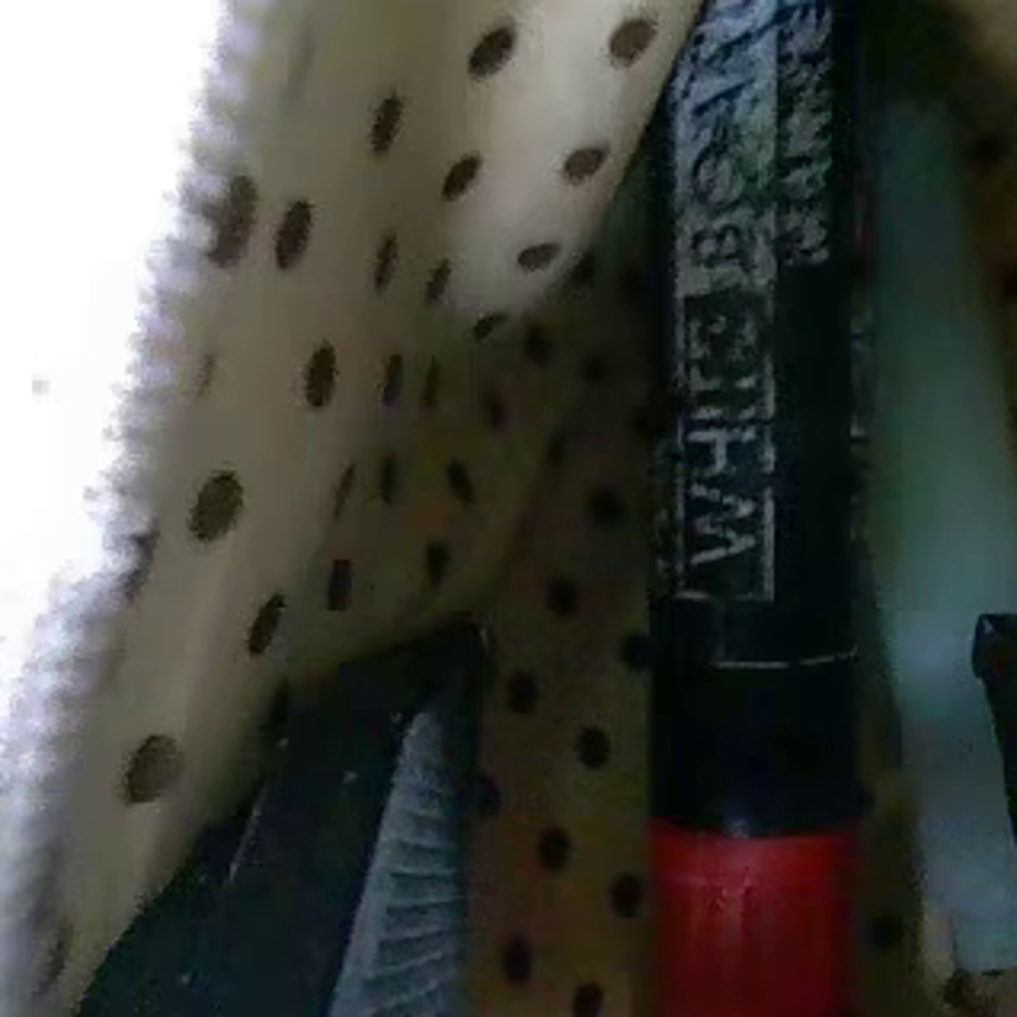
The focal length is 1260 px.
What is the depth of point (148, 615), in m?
0.066
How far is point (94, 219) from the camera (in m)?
0.063
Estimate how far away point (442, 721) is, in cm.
8.7
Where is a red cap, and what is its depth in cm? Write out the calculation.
Pixel: (749, 909)
Opposite edges: (657, 1001), (845, 1001)
Apparent span = 845 − 657 = 188 px
Actual span ≈ 1.7 cm
Depth = focal length × actual span / apparent span = 1260 × 1.7 / 188 = 11.4 cm
